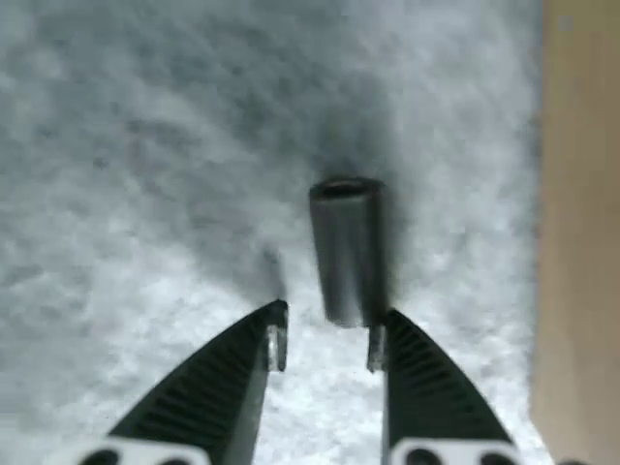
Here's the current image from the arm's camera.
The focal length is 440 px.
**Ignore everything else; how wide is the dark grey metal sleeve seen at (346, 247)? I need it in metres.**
Probably around 0.016 metres.

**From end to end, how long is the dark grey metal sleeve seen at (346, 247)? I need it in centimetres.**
It's 3.9 centimetres long.

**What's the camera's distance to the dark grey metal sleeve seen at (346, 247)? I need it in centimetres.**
Approximately 10.1 centimetres.

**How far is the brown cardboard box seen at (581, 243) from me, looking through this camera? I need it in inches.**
Roughly 3.7 inches.

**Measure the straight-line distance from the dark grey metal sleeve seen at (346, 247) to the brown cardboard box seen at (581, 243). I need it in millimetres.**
~50 millimetres

